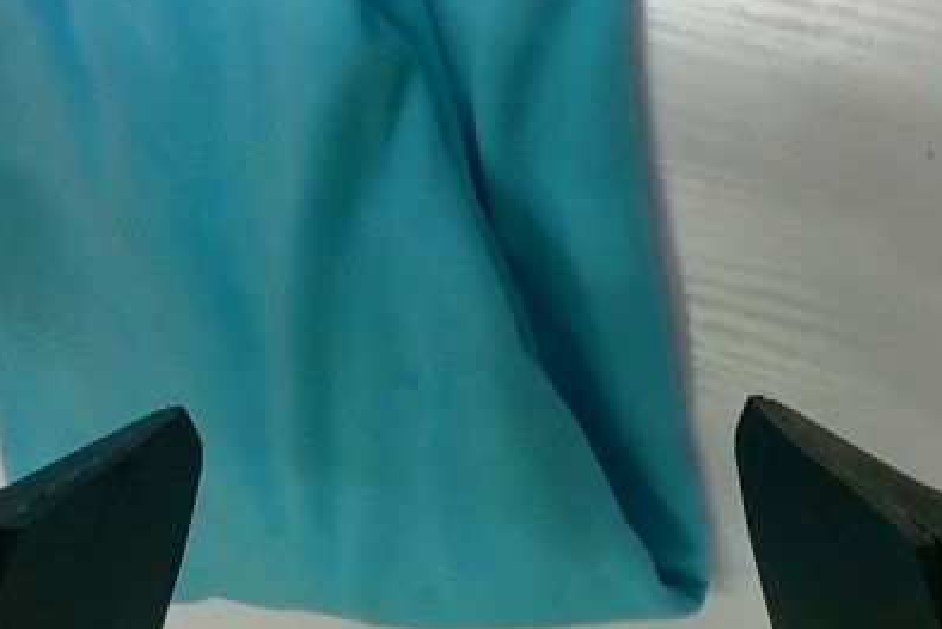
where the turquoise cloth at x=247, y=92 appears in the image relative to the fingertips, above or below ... above
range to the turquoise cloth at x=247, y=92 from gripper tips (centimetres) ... 11.7
